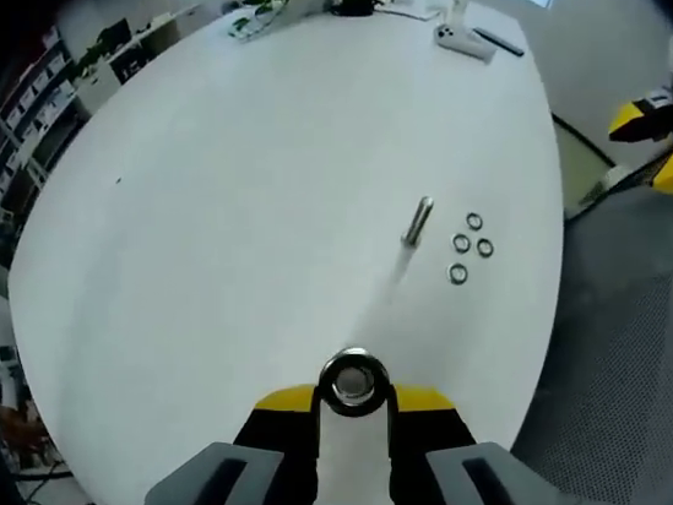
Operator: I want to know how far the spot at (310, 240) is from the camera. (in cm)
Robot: 22.8cm
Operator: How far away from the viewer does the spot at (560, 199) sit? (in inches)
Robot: 9.2in
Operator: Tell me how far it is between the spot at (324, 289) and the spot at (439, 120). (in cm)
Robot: 25.7cm
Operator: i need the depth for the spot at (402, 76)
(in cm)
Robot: 33.3cm
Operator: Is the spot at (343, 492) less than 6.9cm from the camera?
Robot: no
